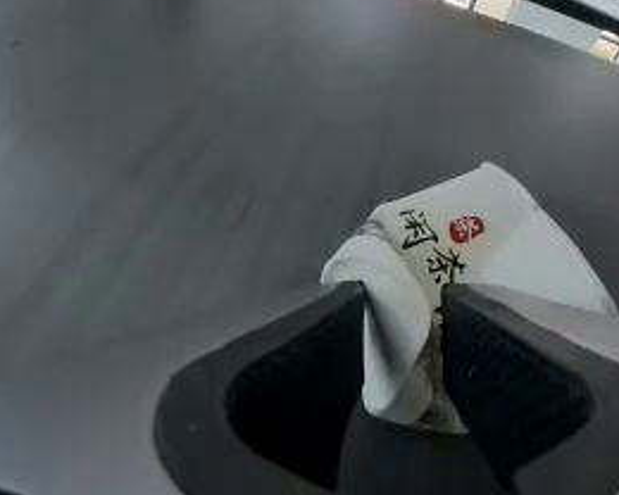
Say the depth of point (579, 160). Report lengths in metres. 0.201 metres
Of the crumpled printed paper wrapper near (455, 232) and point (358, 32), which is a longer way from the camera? point (358, 32)
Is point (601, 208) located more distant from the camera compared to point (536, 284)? yes
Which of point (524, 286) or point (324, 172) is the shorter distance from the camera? point (524, 286)
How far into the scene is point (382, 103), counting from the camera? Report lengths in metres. 0.208 metres
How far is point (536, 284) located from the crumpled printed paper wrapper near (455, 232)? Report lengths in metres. 0.037 metres
